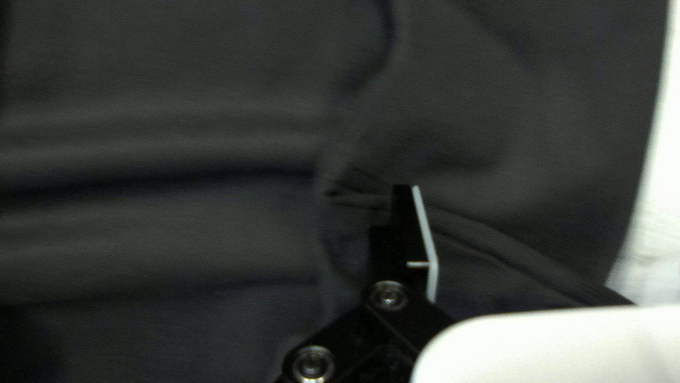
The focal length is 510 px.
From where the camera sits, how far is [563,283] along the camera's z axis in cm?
16.5

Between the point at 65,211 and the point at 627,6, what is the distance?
184mm

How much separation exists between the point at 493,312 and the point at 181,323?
0.099m

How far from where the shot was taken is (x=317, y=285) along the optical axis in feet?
0.533

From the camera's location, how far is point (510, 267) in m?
0.162

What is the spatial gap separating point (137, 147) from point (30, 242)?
3.9 centimetres

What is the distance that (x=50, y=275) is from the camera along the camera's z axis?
5.48 inches

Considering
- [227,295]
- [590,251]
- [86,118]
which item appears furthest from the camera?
[590,251]

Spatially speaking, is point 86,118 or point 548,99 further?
point 548,99

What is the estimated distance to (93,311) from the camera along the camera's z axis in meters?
0.149

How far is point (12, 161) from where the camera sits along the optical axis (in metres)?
0.128

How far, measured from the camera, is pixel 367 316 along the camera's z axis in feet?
0.340

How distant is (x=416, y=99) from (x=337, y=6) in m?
0.035

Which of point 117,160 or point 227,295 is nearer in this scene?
point 117,160

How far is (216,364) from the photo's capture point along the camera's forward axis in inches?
6.39

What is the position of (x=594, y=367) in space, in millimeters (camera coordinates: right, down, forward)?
(36, 25, 70)

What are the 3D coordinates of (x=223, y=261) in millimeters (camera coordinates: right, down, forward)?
(-34, 21, 149)

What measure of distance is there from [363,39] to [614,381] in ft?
0.365

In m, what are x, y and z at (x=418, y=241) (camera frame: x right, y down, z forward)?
(0.018, 0.012, 0.118)

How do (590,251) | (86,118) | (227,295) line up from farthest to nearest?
1. (590,251)
2. (227,295)
3. (86,118)

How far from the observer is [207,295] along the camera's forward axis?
15.6 centimetres

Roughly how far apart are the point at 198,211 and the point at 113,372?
2.29 inches

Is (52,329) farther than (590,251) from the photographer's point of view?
No
